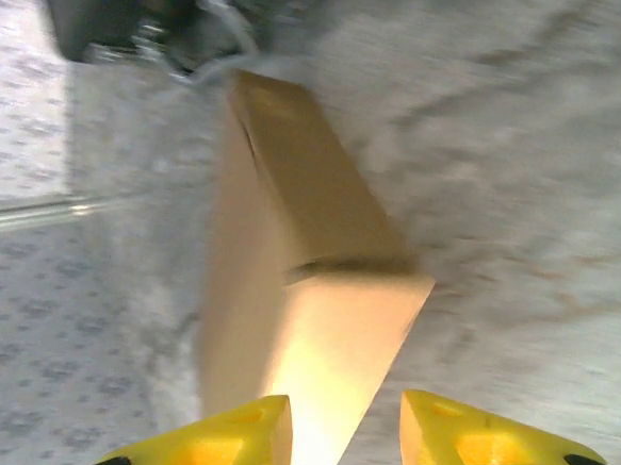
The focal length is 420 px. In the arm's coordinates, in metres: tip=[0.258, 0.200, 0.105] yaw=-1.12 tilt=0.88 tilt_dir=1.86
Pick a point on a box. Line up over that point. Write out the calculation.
Box: at (298, 277)
Where the gripper would land: (537, 300)
Offset right in the picture ≈ -0.036 m
Offset up in the picture ≈ 0.019 m
Picture right, in the arm's axes = (cos(yaw), sin(yaw)) = (cos(-1.12), sin(-1.12)) = (0.436, -0.900)
Picture up, in the arm's axes = (-sin(yaw), cos(yaw)) = (0.900, 0.436)
Move = offset right × picture right + offset up × picture up = -0.036 × (0.436, -0.900) + 0.019 × (0.900, 0.436) = (0.001, 0.041) m
Target = tip + move = (0.258, 0.200) + (0.001, 0.041) = (0.259, 0.241) m
Length of the move = √(0.001² + 0.041²) = 0.041 m
Lined up before the move (within 0.02 m)? 0.041 ≥ 0.02, so no
